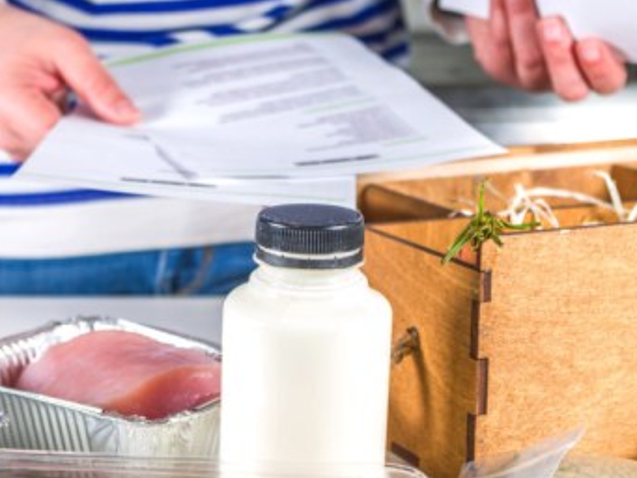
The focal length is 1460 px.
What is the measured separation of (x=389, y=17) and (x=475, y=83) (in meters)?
0.68

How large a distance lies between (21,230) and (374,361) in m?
0.69

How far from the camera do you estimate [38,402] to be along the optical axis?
84 centimetres

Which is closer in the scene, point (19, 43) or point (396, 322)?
point (396, 322)

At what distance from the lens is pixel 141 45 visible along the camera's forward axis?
135 centimetres

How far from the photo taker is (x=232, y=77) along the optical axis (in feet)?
3.78

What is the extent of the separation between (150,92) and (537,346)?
419 mm

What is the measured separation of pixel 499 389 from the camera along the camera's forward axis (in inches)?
33.4

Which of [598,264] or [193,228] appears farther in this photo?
[193,228]

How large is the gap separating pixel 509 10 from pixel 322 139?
0.96 feet

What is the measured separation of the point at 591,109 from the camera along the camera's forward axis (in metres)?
2.13

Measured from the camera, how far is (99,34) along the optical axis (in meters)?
1.35

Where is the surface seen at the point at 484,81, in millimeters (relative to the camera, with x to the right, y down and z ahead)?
(241, -230, 2159)

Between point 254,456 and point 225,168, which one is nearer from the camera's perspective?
point 254,456

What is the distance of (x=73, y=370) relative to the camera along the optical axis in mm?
910

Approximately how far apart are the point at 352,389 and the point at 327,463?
40 mm

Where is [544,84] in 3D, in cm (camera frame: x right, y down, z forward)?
(19, -13, 129)

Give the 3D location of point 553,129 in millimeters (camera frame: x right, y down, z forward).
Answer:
(333, -155, 2109)

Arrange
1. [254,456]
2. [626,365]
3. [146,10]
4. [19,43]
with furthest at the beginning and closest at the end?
1. [146,10]
2. [19,43]
3. [626,365]
4. [254,456]

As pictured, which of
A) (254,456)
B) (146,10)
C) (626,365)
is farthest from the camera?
(146,10)

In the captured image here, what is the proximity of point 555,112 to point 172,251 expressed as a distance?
898mm

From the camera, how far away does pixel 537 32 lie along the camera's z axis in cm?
121

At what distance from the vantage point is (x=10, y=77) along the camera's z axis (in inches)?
42.2
